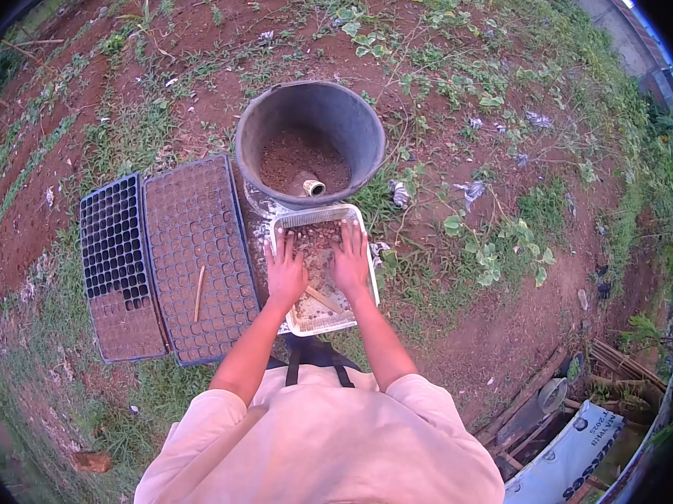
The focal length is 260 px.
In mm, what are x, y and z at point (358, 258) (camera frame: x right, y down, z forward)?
(51, 15, 584)

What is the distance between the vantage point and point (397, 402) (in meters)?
0.317

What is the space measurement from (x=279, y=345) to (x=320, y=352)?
64.0cm

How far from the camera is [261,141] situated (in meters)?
0.577

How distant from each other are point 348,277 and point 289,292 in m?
0.133

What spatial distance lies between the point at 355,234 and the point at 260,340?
1.041ft

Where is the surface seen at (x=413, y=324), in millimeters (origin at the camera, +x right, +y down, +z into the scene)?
(450, 424, 1419)

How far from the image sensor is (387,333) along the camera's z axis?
437 millimetres

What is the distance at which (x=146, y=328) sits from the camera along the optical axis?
1.740 feet

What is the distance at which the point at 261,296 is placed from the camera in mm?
629

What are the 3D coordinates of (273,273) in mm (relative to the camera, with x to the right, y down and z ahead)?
(-137, 48, 552)

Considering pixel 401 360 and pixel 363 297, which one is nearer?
pixel 401 360

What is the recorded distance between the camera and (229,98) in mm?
1280

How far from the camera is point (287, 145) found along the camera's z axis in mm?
643

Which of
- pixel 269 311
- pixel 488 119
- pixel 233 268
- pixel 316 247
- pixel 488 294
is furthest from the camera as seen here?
pixel 488 119

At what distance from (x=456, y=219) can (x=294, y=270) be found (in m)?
0.443

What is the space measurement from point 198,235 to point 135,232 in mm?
208

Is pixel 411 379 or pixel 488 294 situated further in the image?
pixel 488 294

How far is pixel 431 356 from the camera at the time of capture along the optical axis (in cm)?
146.6

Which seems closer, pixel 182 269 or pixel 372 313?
pixel 372 313

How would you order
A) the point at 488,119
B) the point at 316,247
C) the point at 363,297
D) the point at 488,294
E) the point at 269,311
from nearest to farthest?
the point at 269,311 → the point at 363,297 → the point at 316,247 → the point at 488,294 → the point at 488,119

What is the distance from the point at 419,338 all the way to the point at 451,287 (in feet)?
1.206

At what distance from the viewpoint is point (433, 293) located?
4.788 feet
